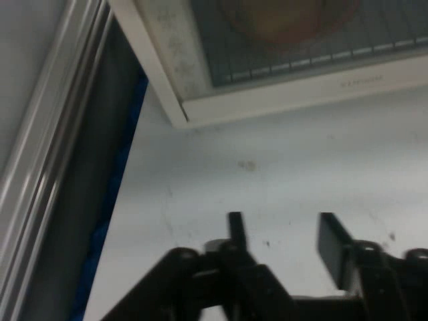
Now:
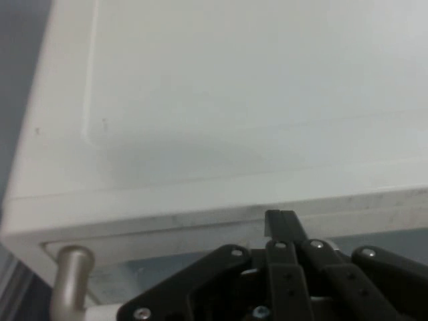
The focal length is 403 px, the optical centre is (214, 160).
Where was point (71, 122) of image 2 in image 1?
out of view
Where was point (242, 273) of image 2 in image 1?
moved
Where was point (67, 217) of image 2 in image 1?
out of view
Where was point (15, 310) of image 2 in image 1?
[73, 135]
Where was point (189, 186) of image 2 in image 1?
out of view
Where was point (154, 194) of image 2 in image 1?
out of view
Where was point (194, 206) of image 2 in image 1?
out of view
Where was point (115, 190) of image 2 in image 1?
out of view
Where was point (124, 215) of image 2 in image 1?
out of view
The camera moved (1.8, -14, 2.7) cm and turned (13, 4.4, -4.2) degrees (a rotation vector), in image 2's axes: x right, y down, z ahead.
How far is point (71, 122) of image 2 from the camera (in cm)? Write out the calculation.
Same point in image 1: out of view, so can't triangulate
Depth ≈ 27.2 cm
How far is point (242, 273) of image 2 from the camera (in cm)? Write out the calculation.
Same point in image 1: it moved, so can't triangulate
Depth ≈ 13.0 cm
